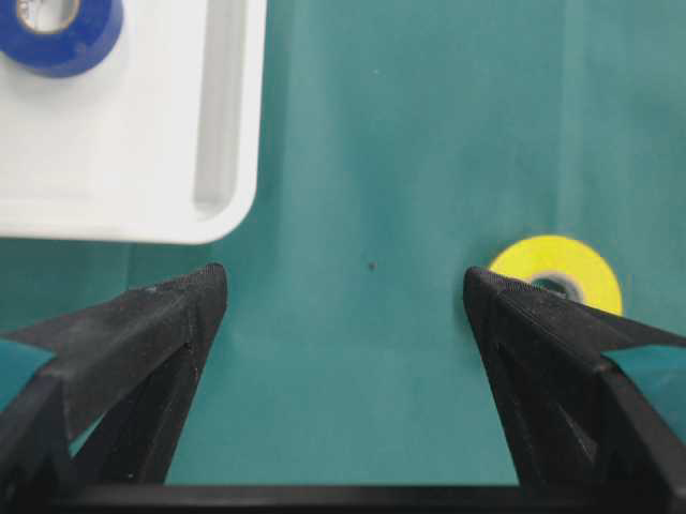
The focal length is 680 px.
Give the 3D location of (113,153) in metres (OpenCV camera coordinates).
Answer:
(-0.128, -0.057, 0.398)

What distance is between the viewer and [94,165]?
0.397m

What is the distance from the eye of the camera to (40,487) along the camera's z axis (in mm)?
87

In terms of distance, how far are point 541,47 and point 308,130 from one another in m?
0.146

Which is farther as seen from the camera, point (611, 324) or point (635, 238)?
point (635, 238)

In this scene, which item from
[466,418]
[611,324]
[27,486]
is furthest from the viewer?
[466,418]

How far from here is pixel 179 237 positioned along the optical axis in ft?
1.152

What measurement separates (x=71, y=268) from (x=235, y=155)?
0.119m

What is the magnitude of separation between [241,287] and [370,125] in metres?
0.120

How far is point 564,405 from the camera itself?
107mm

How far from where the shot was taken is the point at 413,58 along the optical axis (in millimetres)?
401

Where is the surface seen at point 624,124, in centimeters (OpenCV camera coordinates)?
(17.0, -7.4, 39.4)

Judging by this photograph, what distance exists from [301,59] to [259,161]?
0.216 ft

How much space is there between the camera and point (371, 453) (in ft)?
1.240

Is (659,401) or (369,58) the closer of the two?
(659,401)

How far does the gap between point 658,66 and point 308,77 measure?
0.675 ft

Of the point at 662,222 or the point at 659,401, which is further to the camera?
the point at 662,222

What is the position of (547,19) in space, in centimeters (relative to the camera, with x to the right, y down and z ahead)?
(12.7, -13.8, 40.2)

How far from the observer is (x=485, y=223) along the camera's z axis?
39.0cm

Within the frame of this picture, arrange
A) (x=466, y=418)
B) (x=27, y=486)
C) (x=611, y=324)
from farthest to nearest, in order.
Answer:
(x=466, y=418)
(x=611, y=324)
(x=27, y=486)

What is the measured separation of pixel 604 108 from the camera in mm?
396

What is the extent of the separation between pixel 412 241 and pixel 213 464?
0.167 metres

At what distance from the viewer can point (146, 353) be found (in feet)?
0.386
